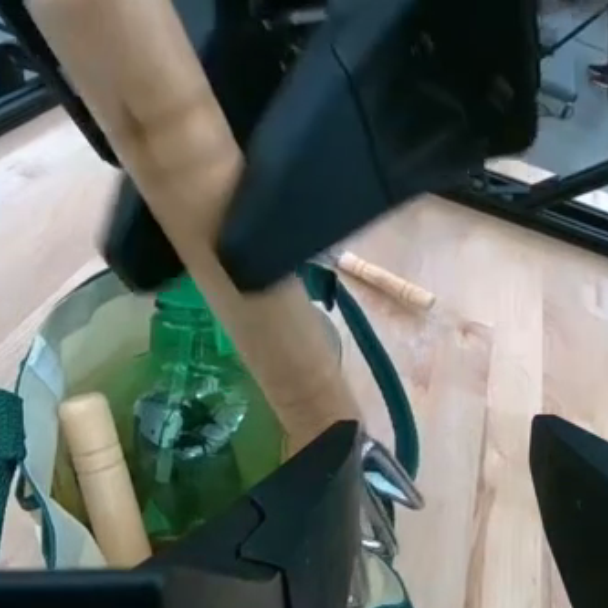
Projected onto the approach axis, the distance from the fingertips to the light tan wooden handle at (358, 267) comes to 42.2 cm.
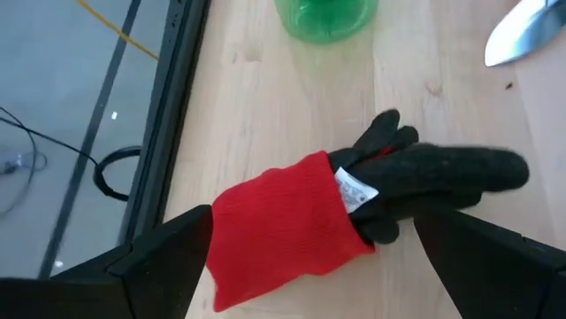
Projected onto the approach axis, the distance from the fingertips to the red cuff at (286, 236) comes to 1.9 cm.
